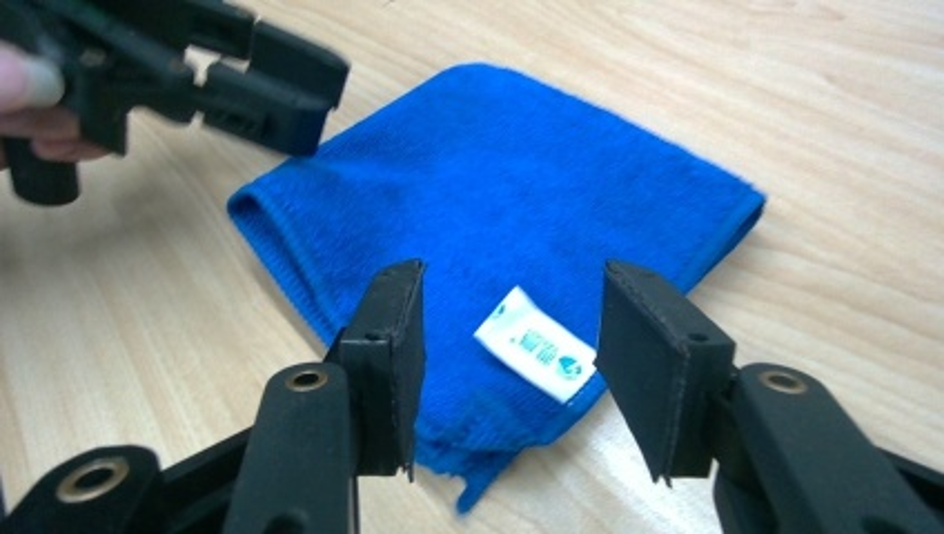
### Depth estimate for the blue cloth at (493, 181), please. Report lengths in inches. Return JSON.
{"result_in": 8}

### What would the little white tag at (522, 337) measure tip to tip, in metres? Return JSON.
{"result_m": 0.03}

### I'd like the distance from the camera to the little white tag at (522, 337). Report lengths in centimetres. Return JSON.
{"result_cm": 15}

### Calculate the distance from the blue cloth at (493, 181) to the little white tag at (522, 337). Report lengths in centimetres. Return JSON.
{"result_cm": 8}

